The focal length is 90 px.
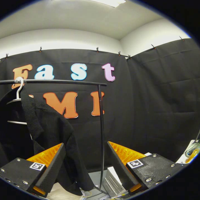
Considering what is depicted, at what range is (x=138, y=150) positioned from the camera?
124.9cm

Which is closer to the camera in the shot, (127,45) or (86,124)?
(86,124)

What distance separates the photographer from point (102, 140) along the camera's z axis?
0.535 m

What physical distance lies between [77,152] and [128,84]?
4.605 ft

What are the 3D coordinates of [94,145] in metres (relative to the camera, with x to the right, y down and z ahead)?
(-0.055, 0.696, 1.065)

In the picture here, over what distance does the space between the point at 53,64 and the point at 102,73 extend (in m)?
0.697

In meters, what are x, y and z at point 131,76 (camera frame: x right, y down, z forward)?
(0.597, -0.488, 1.534)

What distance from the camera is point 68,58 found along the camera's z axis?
41.21 inches

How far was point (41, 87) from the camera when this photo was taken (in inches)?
32.98

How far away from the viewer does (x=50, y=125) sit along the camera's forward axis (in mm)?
232

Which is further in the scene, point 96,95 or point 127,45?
point 127,45

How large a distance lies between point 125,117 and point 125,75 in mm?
790

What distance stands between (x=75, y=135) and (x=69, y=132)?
82.7cm

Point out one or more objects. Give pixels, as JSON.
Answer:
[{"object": "white hanger", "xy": [17, 95]}]

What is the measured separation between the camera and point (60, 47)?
1102 millimetres

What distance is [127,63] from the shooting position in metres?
1.528

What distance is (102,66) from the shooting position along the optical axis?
1.241 meters

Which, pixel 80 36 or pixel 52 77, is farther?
pixel 80 36
